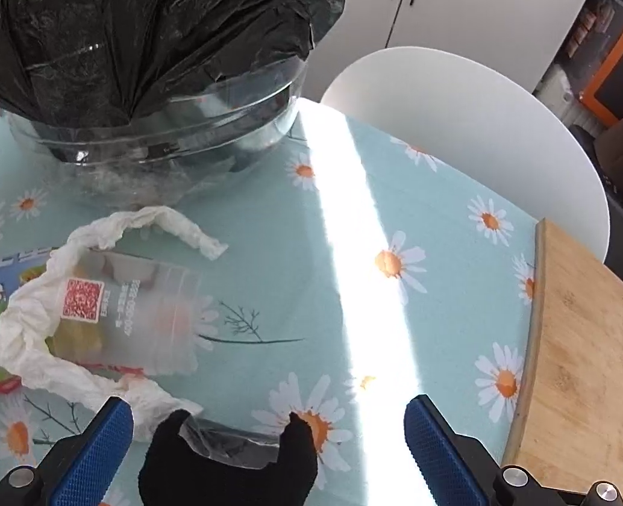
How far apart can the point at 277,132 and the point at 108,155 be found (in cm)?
11.8

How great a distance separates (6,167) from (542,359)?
0.494 m

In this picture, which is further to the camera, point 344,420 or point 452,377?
point 452,377

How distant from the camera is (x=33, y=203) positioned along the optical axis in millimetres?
242

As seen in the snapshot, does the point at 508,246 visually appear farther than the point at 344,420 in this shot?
Yes

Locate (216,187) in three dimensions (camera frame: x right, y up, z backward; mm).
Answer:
(-67, 48, -258)

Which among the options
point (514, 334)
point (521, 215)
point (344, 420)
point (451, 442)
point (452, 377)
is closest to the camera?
point (451, 442)

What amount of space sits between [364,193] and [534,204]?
0.729ft

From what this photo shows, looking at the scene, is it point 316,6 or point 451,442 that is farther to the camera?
point 316,6

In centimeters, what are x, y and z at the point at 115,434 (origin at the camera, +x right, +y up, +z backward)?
(-5.7, -5.2, -8.8)

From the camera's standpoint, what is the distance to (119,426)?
3.58 inches

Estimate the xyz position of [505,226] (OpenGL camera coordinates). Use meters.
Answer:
(0.189, 0.030, -0.326)

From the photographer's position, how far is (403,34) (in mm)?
1031

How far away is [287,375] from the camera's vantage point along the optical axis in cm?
21.5

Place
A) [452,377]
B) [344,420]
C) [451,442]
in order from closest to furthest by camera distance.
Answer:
1. [451,442]
2. [344,420]
3. [452,377]

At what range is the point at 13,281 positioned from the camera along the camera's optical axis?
17.4cm

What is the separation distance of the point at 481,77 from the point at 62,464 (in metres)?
0.479

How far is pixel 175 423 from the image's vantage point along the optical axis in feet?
0.481

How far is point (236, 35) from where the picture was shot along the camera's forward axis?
129mm

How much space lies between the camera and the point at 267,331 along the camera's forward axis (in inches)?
8.95

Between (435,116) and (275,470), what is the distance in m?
0.388

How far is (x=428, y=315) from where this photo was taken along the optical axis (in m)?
0.257

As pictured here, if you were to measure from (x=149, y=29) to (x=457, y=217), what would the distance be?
28.0 centimetres
